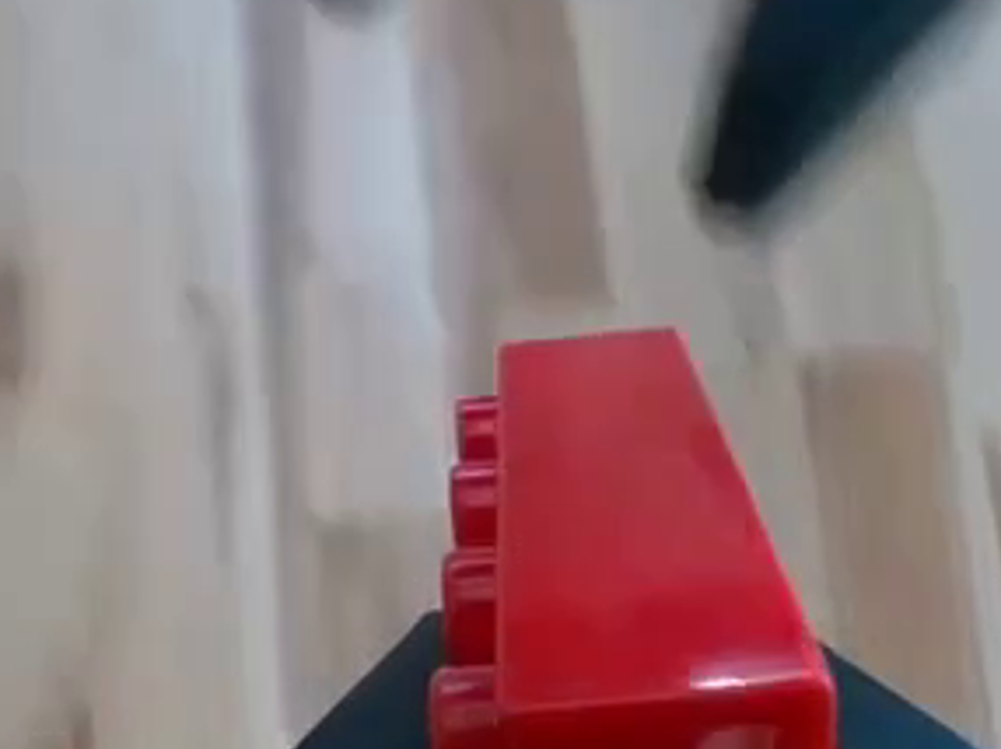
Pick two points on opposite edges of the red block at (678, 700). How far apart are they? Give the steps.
Actual size: about 2.5 cm
Edge pixels: (432, 715), (830, 691)
Apparent size = sqrt((830 - 432)^2 + (715 - 691)^2) = 399 px
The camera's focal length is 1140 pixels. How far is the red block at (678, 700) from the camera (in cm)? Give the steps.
Depth = focal length * actual size / apparent size = 1140 * 2.5 / 399 = 7.1 cm
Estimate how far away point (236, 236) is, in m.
0.286
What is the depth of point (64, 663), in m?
0.262
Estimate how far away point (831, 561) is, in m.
0.276
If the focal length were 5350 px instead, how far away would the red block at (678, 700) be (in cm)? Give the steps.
Depth = focal length * actual size / apparent size = 5350 * 2.5 / 399 = 33.5 cm
